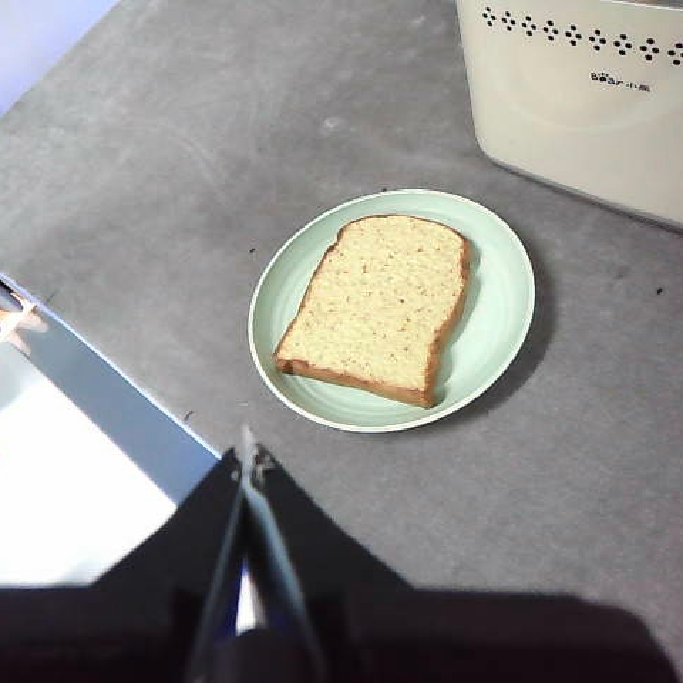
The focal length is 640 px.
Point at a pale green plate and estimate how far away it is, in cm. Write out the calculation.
Pixel: (500, 305)
Endpoints: (249, 347), (533, 276)
Span in pixels = √((533 - 249)² + (347 - 276)²) = 293 px
Real span ≈ 19.6 cm
Depth = focal length · real span / span in pixels = 640 · 19.6 / 293 = 42.8 cm
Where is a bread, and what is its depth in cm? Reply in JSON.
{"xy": [386, 302], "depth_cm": 44.7}
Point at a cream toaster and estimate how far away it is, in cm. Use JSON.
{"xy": [578, 86], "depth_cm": 36.0}
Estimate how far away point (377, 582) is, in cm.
8.0
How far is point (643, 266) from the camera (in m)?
0.41
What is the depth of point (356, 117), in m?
0.58
